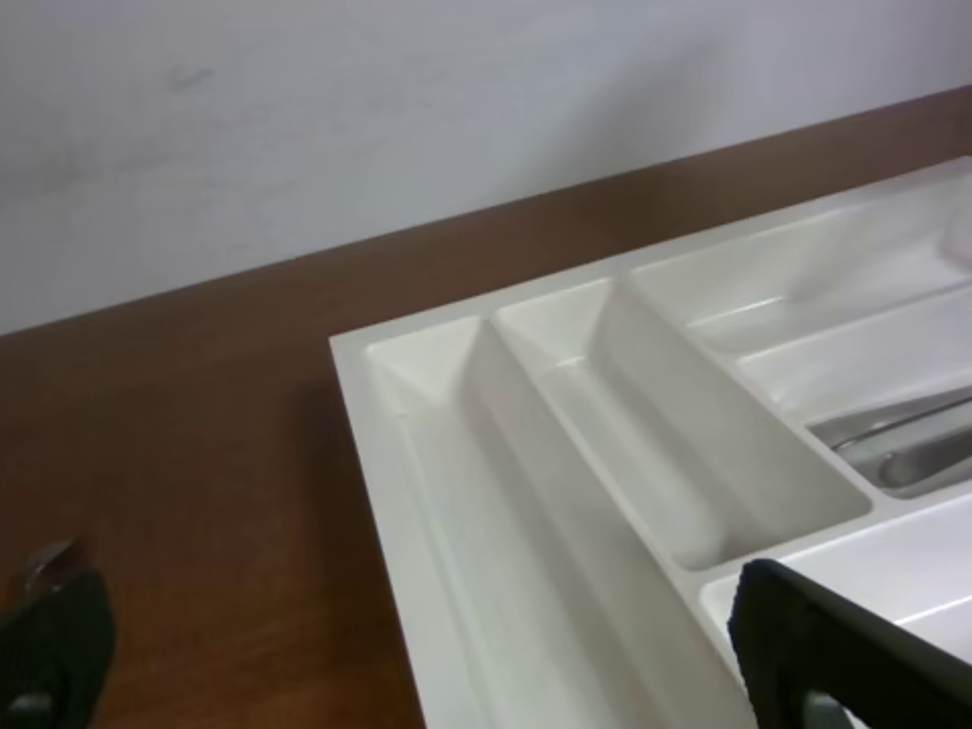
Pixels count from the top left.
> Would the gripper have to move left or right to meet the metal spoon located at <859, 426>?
That's right.
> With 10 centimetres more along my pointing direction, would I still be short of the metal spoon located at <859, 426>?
Yes
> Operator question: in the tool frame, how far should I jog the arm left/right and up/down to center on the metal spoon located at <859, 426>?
It's 21.1 centimetres to the right and 9.4 centimetres down.
